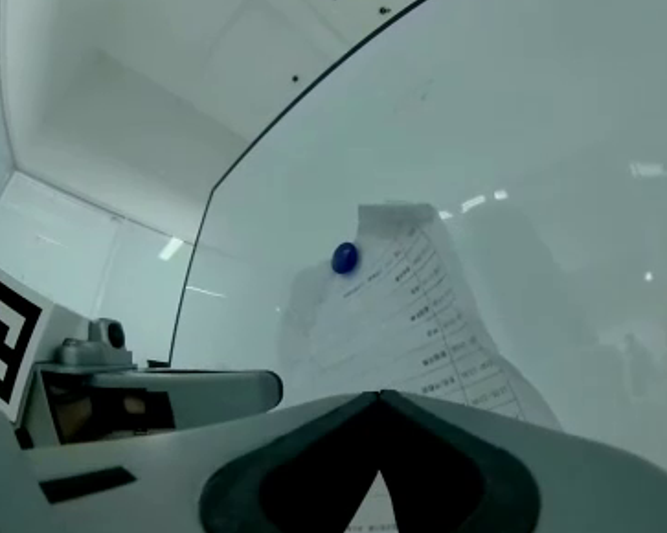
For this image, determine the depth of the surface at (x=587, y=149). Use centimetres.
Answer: About 12.0 centimetres.
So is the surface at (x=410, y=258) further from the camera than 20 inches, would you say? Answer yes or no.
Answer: No.
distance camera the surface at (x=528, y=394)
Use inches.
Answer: About 4.5 inches.
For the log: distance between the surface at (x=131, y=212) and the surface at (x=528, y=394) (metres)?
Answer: About 3.122 metres.
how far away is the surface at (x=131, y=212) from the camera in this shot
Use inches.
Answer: About 94.7 inches.
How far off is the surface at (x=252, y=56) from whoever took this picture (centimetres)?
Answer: About 217.5 centimetres.
